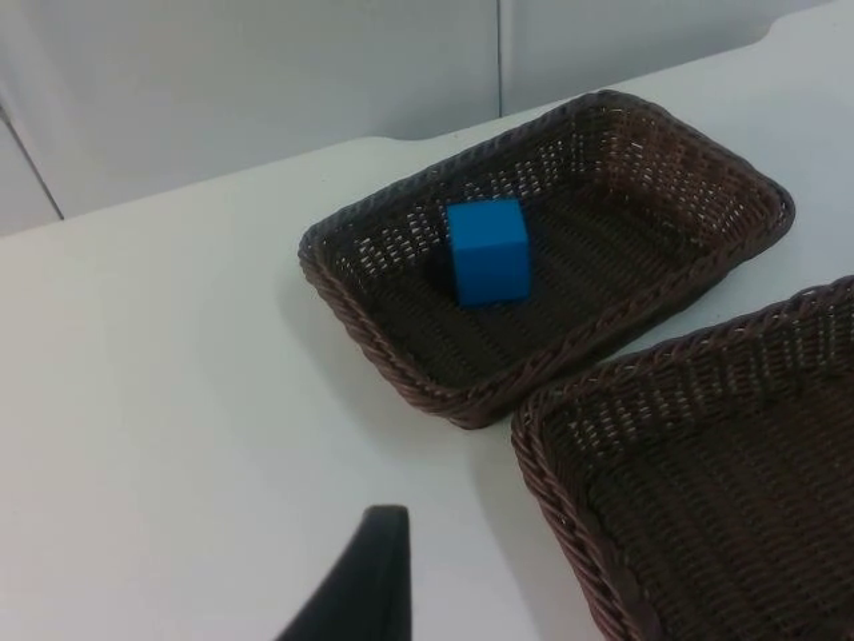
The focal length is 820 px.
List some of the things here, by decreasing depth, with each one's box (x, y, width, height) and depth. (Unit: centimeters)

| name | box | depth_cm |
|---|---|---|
| brown wicker basket | [299, 91, 495, 336] | 61.0 |
| blue cube | [447, 199, 83, 108] | 52.6 |
| brown wicker basket | [512, 276, 342, 365] | 46.4 |

